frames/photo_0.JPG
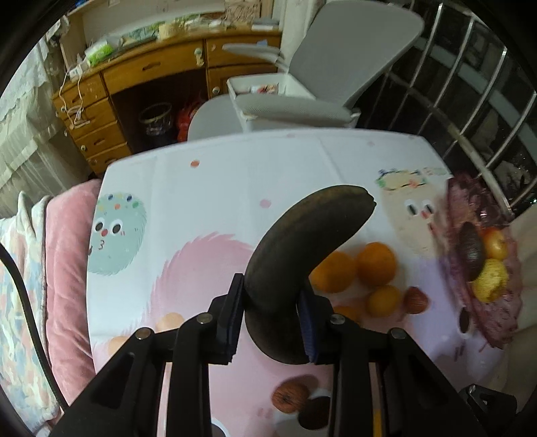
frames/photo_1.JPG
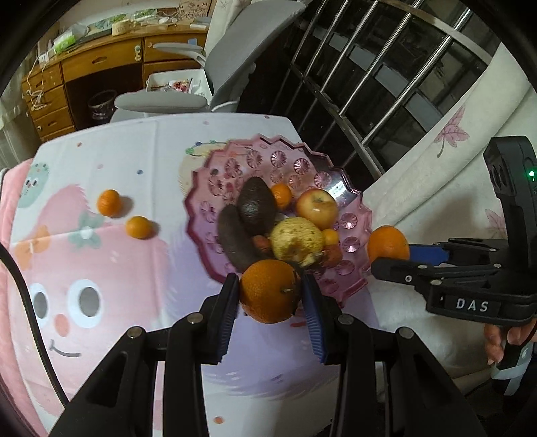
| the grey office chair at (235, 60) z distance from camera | 42.6 centimeters |
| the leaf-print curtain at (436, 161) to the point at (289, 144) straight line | 23.1 centimeters |
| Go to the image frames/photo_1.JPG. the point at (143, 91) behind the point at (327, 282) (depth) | 8.3 centimeters |
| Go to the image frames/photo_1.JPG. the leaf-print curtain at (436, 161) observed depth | 17.2 centimeters |
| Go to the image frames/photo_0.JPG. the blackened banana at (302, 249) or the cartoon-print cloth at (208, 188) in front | the blackened banana |
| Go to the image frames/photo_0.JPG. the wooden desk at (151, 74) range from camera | 62.1 centimeters |
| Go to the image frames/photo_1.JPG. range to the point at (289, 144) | 32.7 centimeters |
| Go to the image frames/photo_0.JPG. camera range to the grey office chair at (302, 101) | 32.2 centimeters |
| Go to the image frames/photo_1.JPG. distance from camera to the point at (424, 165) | 19.0 centimeters |
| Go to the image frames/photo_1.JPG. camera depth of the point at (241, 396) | 20.1 centimeters |
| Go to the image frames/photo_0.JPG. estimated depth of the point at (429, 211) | 25.5 centimeters |
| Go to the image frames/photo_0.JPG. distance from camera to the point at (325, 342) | 6.9 centimeters |
